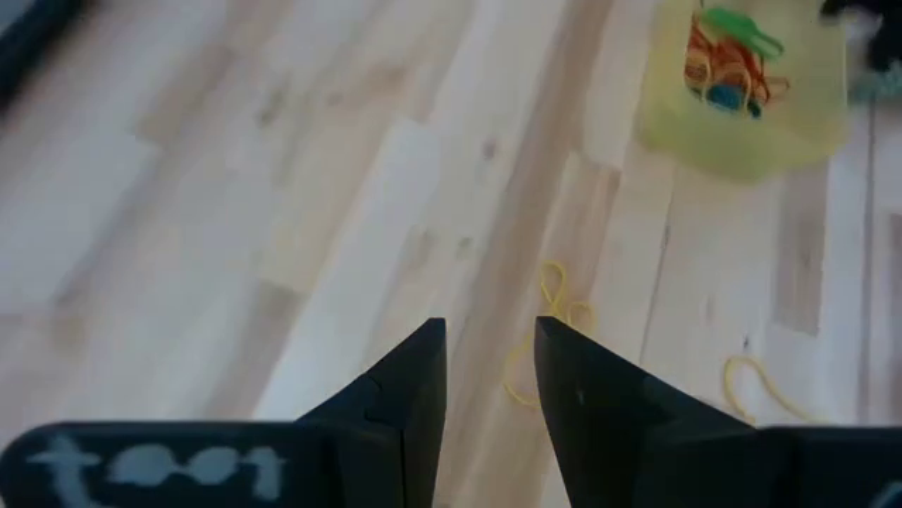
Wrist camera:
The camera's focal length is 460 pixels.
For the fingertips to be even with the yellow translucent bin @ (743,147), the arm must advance 24.1 cm.
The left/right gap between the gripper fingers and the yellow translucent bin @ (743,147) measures 19.9 cm right.
